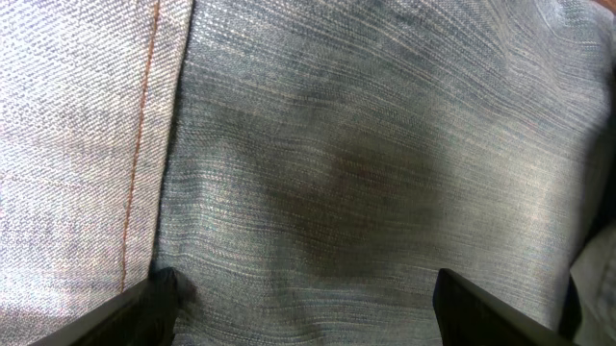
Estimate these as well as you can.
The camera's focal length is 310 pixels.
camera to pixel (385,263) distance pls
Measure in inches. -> approx. 5.1 in
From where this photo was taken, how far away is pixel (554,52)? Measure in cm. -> approx. 14.2 cm
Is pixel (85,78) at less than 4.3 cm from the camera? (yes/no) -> no
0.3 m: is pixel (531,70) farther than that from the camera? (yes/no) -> no
